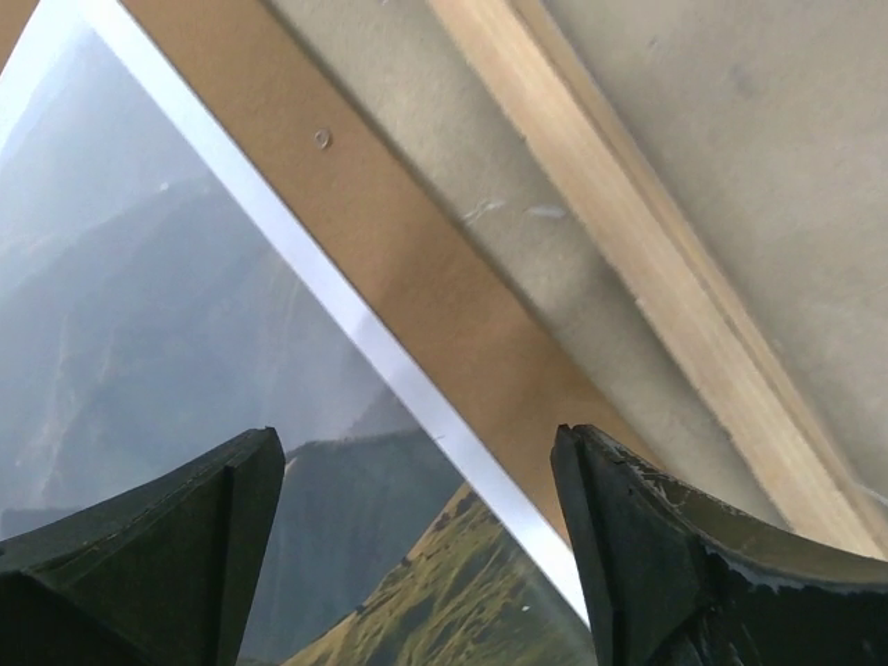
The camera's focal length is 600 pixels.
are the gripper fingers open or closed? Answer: open, spread apart
In the direction the gripper is pointing, how far off is the board @ <410, 251>? I need it in cm. Answer: Looks like 5.2 centimetres.
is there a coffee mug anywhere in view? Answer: no, no mug in view
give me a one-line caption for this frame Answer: A gripper's dark fingers over a landscape picture with a white and brown border, beside a light wooden strip.
How far to go forward till I'm level with the frame rail @ <645, 236>? I need it in cm. Answer: Looks like 3.6 centimetres.
